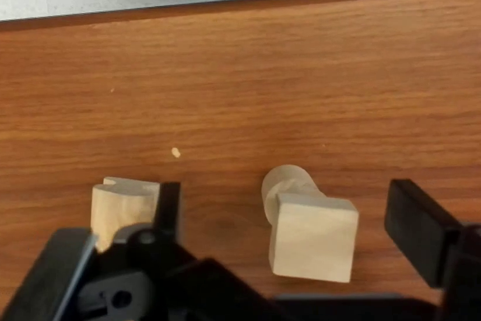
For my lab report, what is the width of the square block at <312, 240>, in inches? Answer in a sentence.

The real width of the square block at <312, 240> is roughly 1.3 inches.

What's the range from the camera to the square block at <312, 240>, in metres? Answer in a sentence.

The square block at <312, 240> has a depth from the camera of 0.176 metres.

